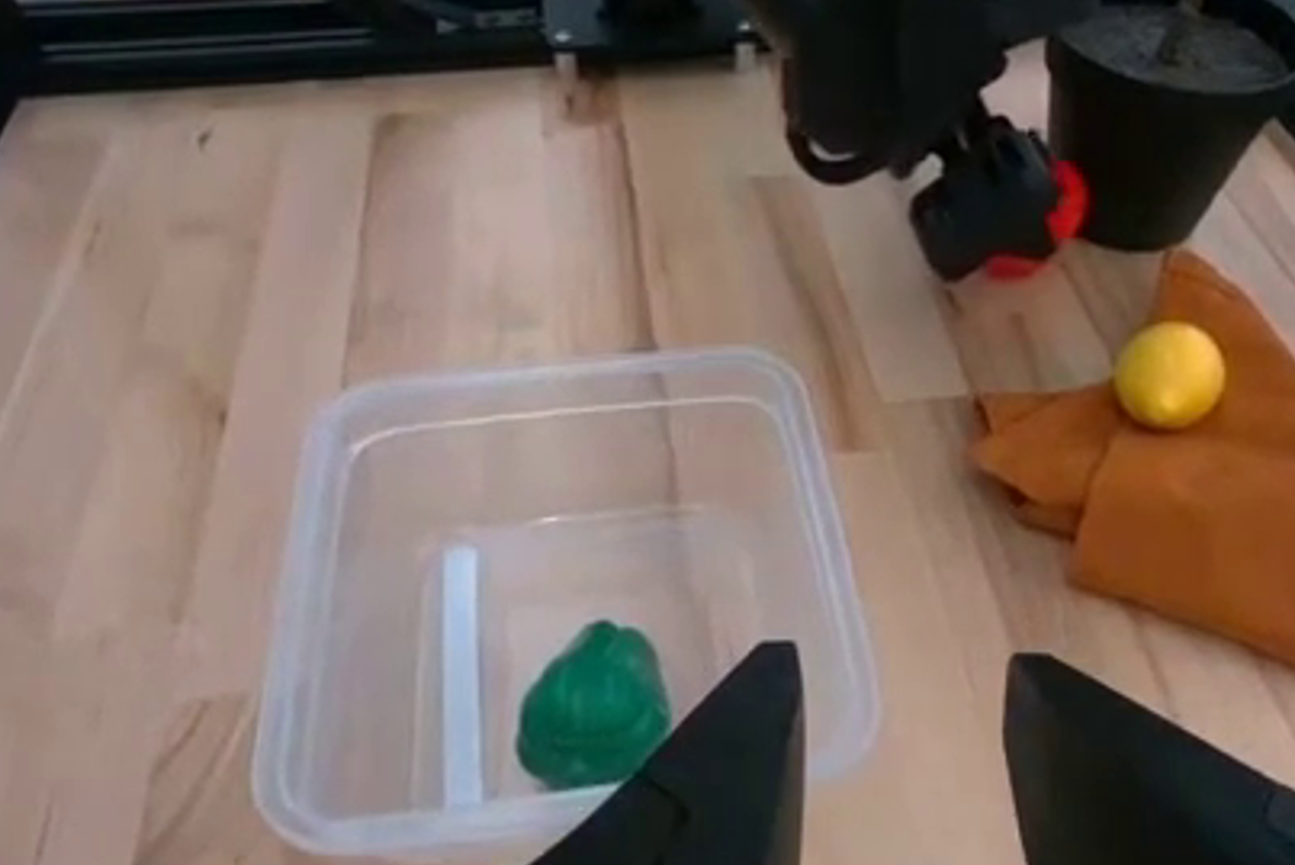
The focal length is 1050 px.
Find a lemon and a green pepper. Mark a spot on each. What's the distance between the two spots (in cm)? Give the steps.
Lemon: at (1168, 368), depth ≈ 42.9 cm
Green pepper: at (596, 712), depth ≈ 30.9 cm
Offset across the image ≈ 24.3 cm
Depth offset = 42.9 - 30.9 = 12.0 cm
Total distance = √(offset across the image² + depth offset²) = √(24.3² + 12.0²) = 27.1 cm
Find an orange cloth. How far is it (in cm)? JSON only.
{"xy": [1254, 522], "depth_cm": 38.1}
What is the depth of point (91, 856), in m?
0.32
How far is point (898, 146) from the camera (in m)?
0.35
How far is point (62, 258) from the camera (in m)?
0.50
